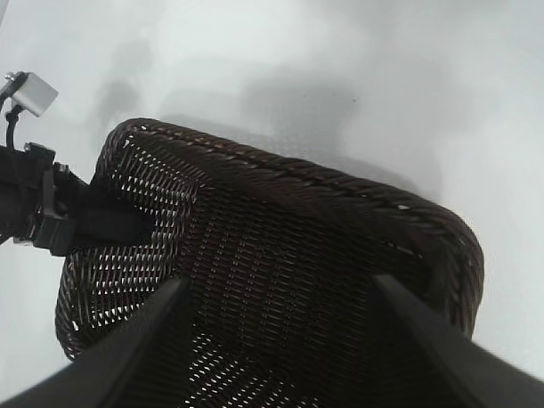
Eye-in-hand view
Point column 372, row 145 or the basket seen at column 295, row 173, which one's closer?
basket seen at column 295, row 173
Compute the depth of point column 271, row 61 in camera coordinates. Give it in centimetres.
40.4
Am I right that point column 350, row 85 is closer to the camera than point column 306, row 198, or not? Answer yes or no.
No
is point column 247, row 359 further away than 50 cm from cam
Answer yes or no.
No
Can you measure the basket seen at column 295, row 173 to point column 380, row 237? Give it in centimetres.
9.1
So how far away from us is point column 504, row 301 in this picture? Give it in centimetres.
28.7
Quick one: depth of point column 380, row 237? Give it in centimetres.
32.1
